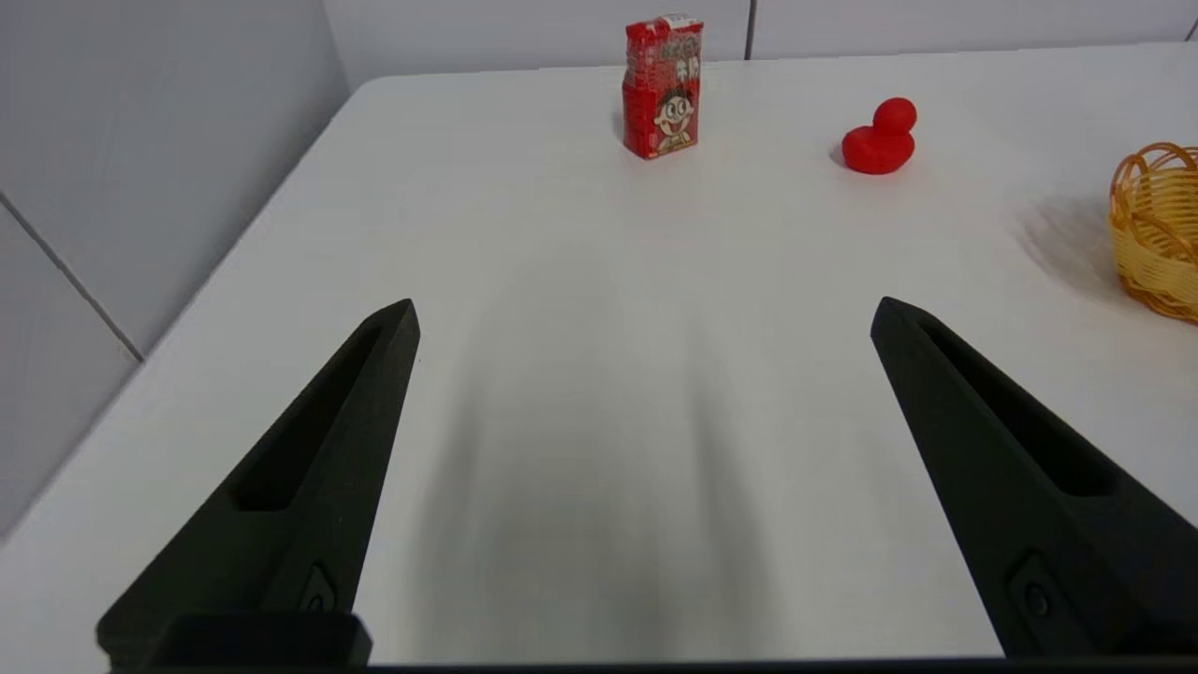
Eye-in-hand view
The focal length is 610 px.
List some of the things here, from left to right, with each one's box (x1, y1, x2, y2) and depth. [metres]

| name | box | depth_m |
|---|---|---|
| red milk carton | [622, 14, 703, 159] | 0.412 |
| red rubber duck | [841, 97, 916, 174] | 0.402 |
| yellow wicker basket | [1109, 143, 1198, 324] | 0.272 |

